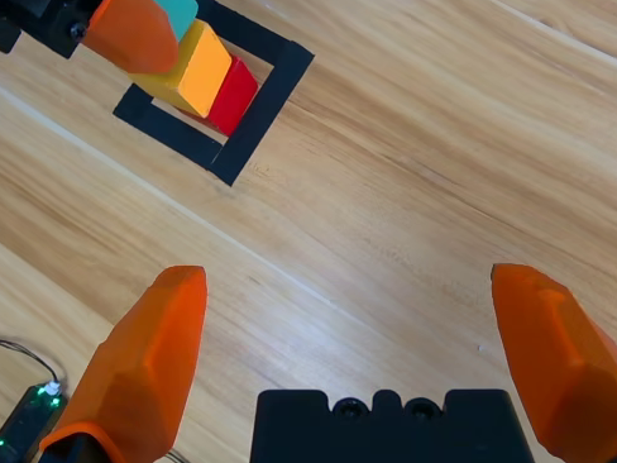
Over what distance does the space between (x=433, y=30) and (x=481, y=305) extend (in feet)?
0.580

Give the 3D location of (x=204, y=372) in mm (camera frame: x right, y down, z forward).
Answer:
(-67, 91, 318)

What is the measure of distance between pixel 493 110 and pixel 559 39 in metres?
0.060

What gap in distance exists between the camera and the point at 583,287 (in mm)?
284

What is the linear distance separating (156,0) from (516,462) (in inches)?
8.84

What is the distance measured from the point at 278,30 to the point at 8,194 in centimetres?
22.2

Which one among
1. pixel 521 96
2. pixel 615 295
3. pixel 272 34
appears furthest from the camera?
pixel 272 34

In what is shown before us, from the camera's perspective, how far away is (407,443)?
72 mm

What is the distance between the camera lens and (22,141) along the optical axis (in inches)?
14.24

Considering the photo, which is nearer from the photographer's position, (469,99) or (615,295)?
(615,295)

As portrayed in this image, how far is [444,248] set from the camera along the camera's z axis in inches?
11.86

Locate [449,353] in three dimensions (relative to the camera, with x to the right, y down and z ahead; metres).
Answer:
(0.085, 0.074, 0.293)

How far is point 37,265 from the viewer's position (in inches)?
13.68

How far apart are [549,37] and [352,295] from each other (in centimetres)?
20.2

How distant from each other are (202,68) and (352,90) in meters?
0.101

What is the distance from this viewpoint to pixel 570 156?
0.967 ft

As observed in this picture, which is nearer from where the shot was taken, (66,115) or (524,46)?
(524,46)

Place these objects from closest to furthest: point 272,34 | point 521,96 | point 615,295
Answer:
1. point 615,295
2. point 521,96
3. point 272,34

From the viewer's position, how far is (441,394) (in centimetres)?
29.1

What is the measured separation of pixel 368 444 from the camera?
72mm

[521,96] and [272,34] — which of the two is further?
[272,34]

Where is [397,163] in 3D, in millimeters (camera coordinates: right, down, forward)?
(56, -42, 313)

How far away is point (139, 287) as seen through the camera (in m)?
0.332
